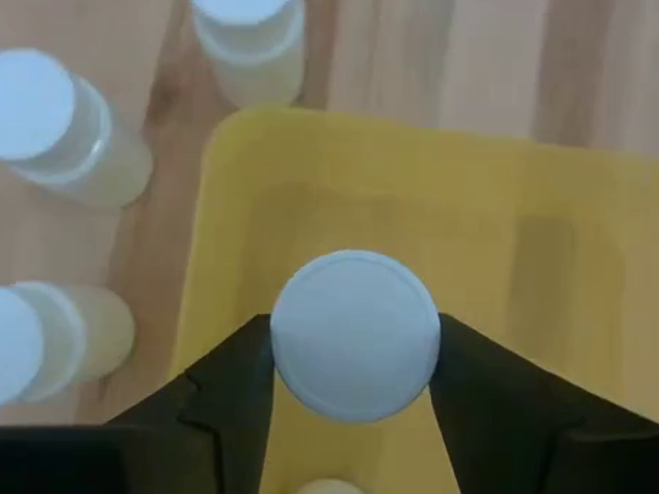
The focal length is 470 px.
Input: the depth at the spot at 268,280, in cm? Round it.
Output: 21 centimetres, roughly.
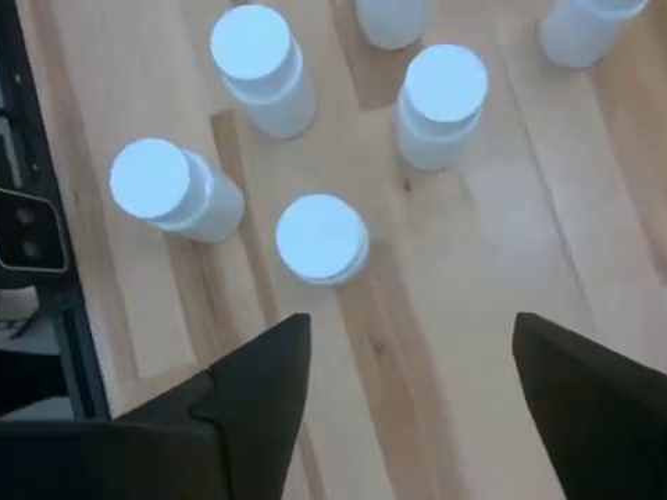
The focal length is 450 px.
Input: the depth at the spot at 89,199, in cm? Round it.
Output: 28 centimetres, roughly.
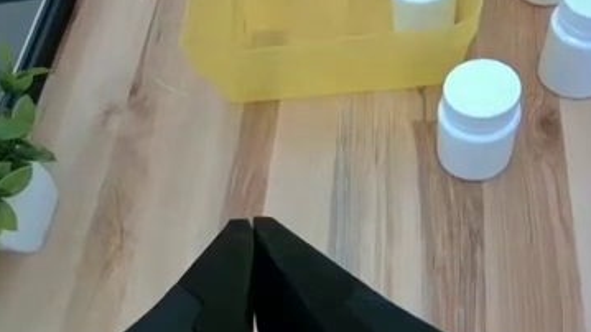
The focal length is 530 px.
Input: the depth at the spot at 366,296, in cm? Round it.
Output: 7 centimetres, roughly.
